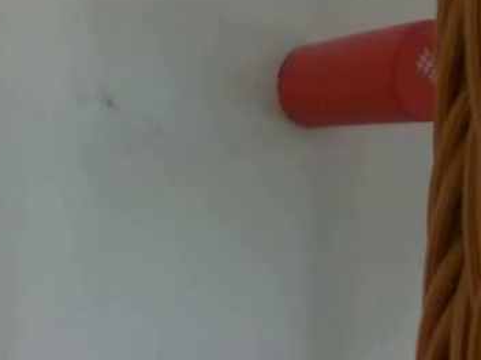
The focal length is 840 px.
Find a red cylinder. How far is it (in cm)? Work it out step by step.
Pixel: (373, 77)
Endpoints: (355, 36), (361, 123)
Span in pixels = sqrt((361 - 355)**2 + (123 - 36)**2) = 87 px
Actual span ~ 2.7 cm
Depth = focal length * actual span / span in pixels = 840 * 2.7 / 87 = 26.1 cm
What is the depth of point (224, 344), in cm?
28.4
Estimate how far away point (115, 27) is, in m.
0.260
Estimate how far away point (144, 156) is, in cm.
26.6
